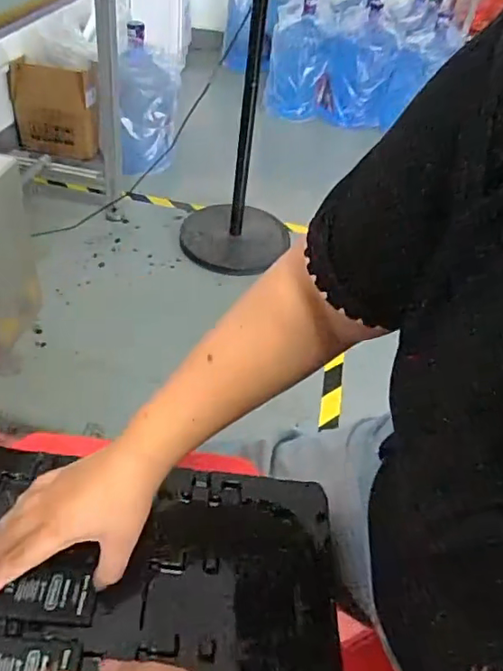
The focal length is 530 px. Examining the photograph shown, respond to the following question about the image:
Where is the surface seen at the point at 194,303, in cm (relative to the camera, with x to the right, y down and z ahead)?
(-16.2, -9.4, 145.2)

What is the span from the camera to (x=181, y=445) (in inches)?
16.44

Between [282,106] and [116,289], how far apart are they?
1.309 meters

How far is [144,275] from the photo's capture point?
1503 millimetres

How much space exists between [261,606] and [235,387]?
19.1 centimetres

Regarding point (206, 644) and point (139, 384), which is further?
point (139, 384)

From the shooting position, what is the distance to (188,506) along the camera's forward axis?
506mm

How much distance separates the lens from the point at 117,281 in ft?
4.838

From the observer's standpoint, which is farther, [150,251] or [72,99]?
[72,99]

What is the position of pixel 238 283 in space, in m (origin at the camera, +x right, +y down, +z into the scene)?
(-0.043, -0.154, 1.511)

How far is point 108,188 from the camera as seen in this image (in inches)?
69.68

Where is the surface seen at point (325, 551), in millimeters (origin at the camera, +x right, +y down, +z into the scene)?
(62, 185, 498)

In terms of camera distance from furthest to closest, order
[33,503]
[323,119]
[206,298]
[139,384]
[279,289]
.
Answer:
[323,119], [206,298], [139,384], [33,503], [279,289]

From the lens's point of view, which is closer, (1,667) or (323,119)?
(1,667)

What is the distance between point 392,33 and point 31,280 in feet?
5.439

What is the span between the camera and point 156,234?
1.635 m

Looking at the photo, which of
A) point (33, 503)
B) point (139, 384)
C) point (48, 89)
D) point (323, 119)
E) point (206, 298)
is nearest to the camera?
point (33, 503)

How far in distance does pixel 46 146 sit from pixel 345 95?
1.255 meters

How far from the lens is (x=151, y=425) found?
16.40 inches

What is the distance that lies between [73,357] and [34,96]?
1038 millimetres

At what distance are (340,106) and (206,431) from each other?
85.18 inches

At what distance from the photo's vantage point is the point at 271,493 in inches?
20.77

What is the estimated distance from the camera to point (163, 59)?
167.5 centimetres
